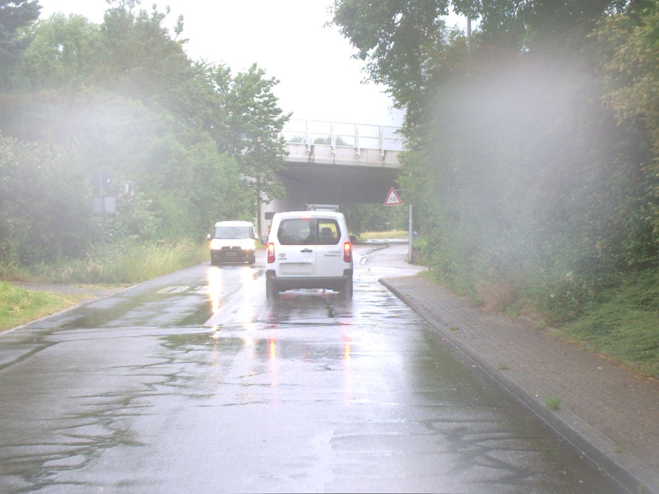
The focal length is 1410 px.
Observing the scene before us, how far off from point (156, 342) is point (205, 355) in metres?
2.24

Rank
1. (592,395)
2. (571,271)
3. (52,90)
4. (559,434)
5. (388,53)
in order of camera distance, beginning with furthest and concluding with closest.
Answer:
(52,90) > (388,53) > (571,271) > (592,395) > (559,434)

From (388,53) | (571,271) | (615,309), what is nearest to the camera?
(615,309)

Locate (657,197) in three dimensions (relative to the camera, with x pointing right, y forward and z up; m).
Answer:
(3.55, 15.24, 0.53)

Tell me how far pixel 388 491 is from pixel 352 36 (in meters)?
16.1

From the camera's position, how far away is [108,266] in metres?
37.7

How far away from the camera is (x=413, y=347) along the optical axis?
5848 centimetres

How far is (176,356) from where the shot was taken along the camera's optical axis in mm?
16864

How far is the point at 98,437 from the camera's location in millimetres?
10438

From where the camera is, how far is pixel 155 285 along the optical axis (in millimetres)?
37554

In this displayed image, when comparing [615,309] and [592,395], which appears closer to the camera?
[592,395]

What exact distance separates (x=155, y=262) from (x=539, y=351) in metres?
26.4

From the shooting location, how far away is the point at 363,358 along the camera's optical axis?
92.3 ft

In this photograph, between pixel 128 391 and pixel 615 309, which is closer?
pixel 128 391

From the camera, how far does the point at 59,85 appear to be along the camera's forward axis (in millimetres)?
48828

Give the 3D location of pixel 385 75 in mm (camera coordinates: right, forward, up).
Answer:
(872, 22093, 2661)

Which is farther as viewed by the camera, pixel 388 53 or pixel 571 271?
pixel 388 53

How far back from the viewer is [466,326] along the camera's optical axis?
19.2 metres

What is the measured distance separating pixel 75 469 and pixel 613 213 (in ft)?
30.8

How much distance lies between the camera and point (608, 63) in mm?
16736

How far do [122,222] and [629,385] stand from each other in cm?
3409

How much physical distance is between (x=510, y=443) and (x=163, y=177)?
144 feet

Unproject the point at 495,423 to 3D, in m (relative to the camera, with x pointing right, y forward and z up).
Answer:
(1.29, 10.95, -1.36)
